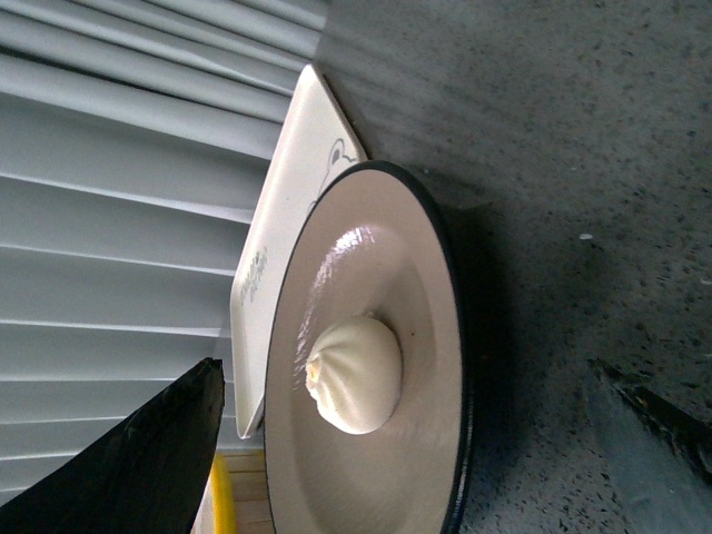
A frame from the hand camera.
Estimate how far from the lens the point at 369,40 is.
around 37.0 centimeters
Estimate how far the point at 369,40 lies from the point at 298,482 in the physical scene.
around 34.2 centimeters
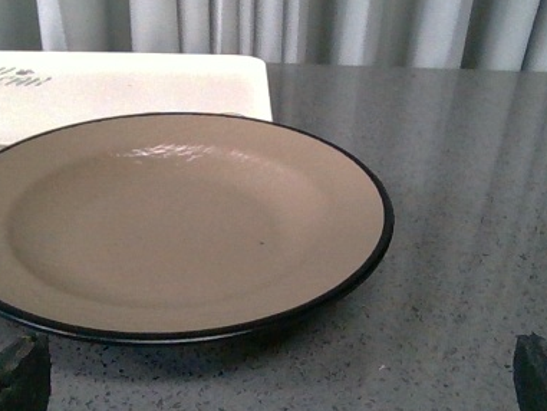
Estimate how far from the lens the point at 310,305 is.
around 22.0 centimeters
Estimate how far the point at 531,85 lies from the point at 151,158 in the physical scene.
around 47.3 centimeters
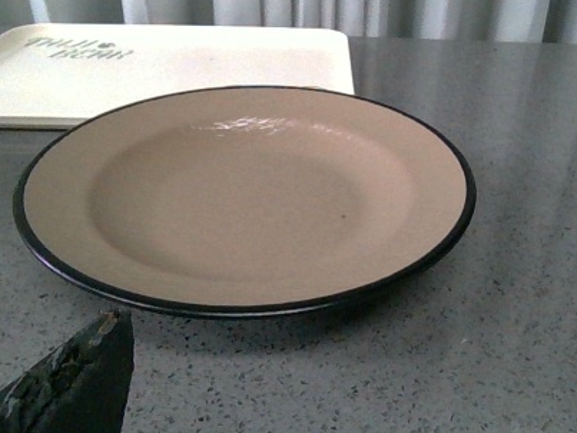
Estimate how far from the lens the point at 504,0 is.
around 66.4 centimeters
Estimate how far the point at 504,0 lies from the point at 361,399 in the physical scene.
around 59.5 centimeters
